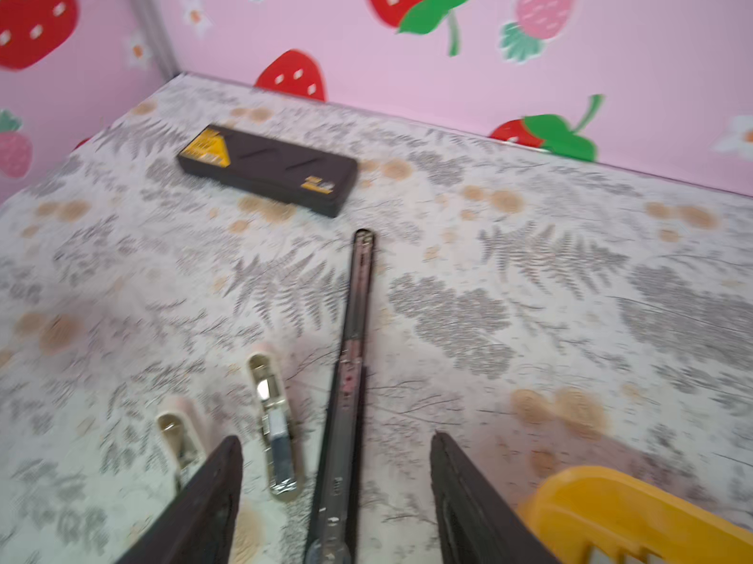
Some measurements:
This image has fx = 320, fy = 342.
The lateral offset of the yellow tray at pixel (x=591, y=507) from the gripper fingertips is 17.5 cm right.
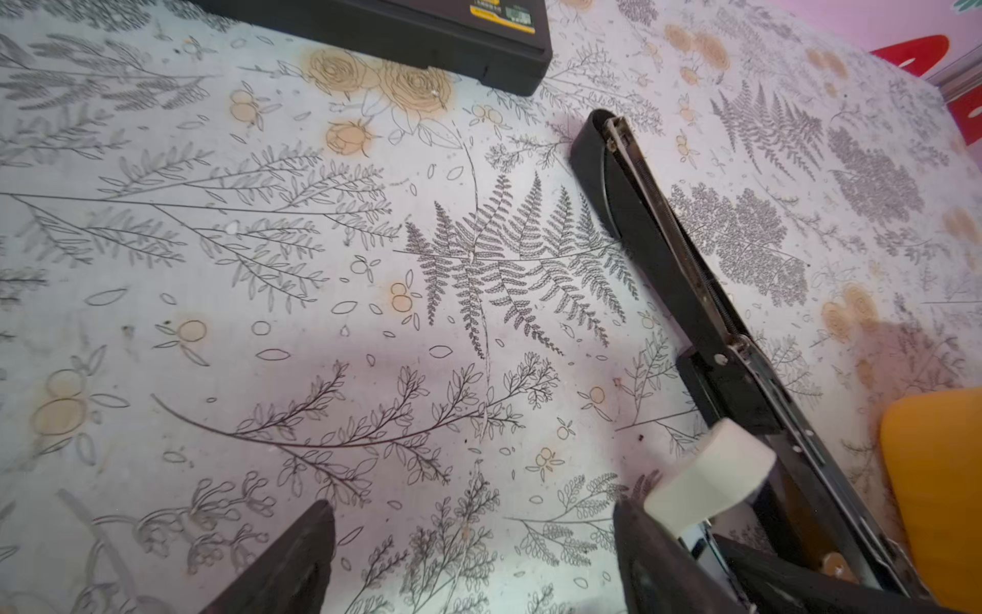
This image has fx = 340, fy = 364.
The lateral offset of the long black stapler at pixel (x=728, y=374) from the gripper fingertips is 13.2 cm right.
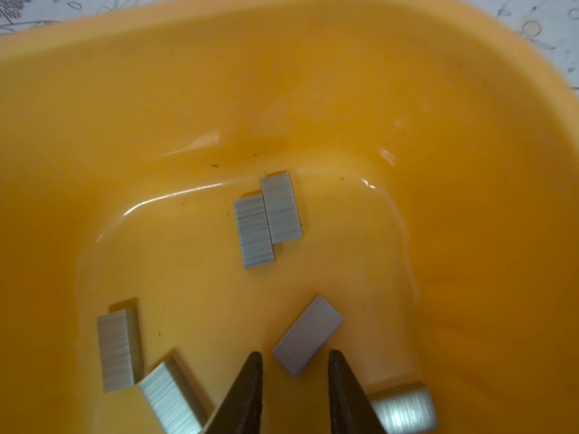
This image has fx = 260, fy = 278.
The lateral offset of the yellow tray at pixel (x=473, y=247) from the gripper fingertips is 5.3 cm right.
